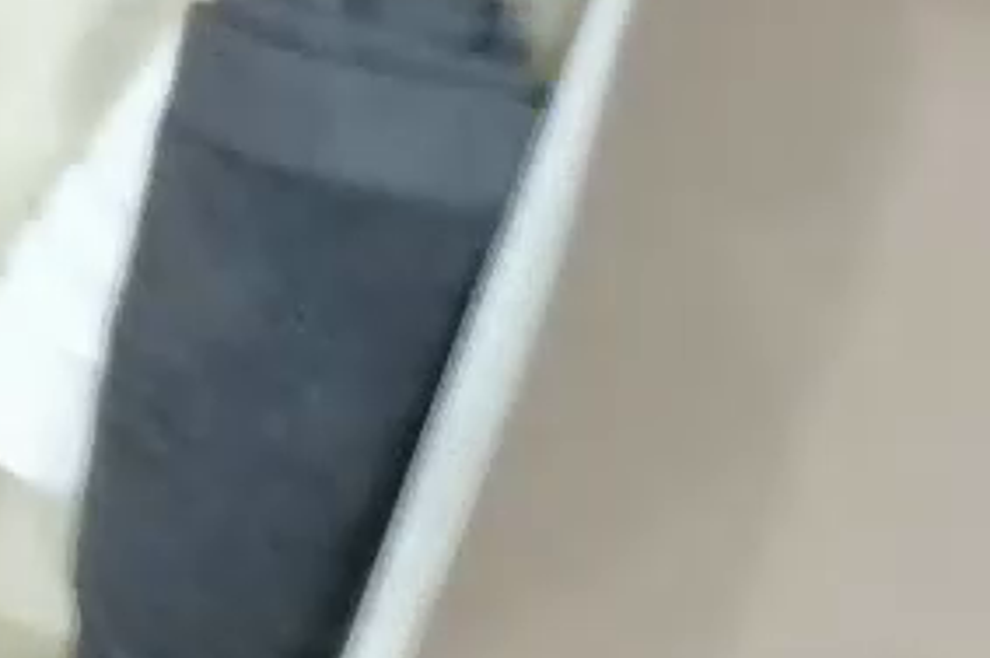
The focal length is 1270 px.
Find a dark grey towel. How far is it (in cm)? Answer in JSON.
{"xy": [337, 159], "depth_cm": 22.9}
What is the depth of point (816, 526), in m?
0.389
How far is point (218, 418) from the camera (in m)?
0.249
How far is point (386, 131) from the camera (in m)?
0.232
